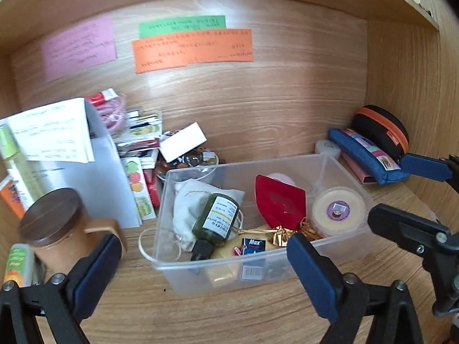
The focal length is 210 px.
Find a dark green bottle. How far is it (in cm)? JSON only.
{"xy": [213, 227], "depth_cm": 21.0}
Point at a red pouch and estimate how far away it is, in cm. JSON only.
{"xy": [281, 203], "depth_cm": 22.5}
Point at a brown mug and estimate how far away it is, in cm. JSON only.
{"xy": [58, 229], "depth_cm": 15.4}
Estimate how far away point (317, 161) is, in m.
0.296
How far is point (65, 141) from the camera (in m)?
0.184
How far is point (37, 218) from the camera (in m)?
0.166
